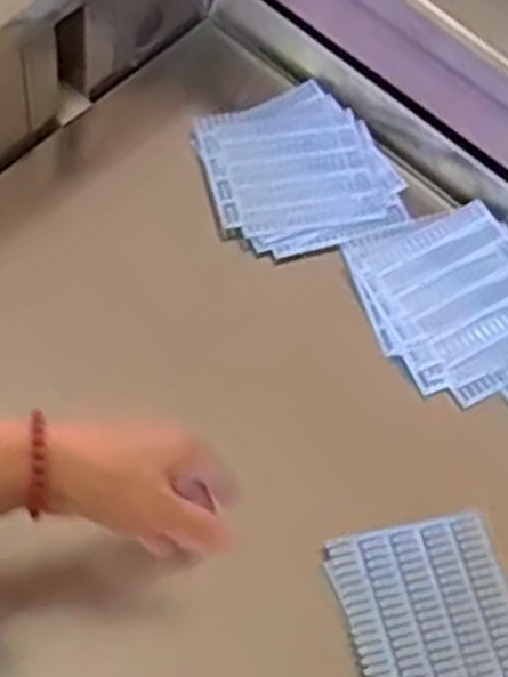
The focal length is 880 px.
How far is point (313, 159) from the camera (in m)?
0.668
